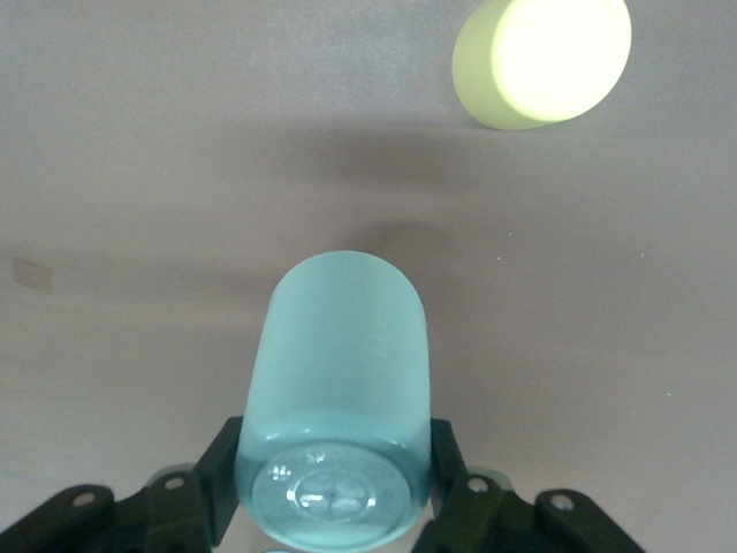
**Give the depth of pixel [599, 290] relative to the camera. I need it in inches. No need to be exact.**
12 inches

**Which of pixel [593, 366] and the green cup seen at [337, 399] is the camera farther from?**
Pixel [593, 366]

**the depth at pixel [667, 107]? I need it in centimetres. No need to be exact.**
26 centimetres

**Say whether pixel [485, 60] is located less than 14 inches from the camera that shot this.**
Yes

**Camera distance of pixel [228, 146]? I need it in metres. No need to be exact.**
0.29 metres

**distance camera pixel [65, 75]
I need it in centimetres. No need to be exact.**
28 centimetres

